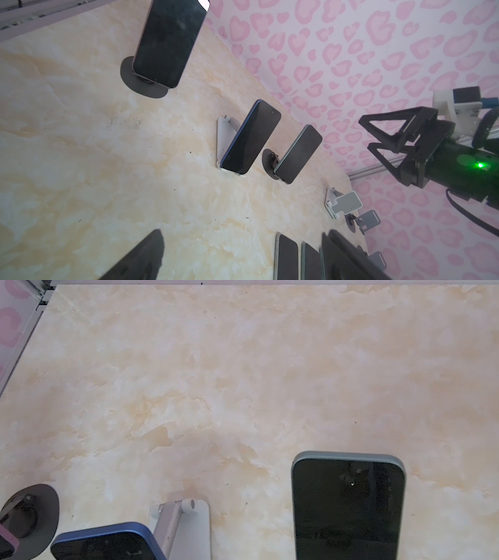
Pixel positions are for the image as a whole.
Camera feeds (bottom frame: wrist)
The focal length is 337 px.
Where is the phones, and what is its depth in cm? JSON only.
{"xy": [349, 536], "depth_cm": 23.1}
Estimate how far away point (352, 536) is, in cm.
23.1
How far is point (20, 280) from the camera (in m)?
0.563
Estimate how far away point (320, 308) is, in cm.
42.7
